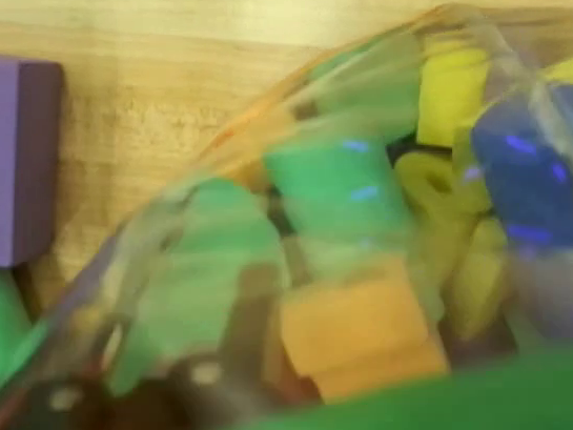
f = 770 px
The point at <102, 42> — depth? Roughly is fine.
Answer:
31 cm
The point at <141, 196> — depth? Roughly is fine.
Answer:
32 cm
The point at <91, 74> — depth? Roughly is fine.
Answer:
32 cm
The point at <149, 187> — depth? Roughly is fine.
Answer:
32 cm
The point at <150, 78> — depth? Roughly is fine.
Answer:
31 cm
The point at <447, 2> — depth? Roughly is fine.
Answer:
30 cm
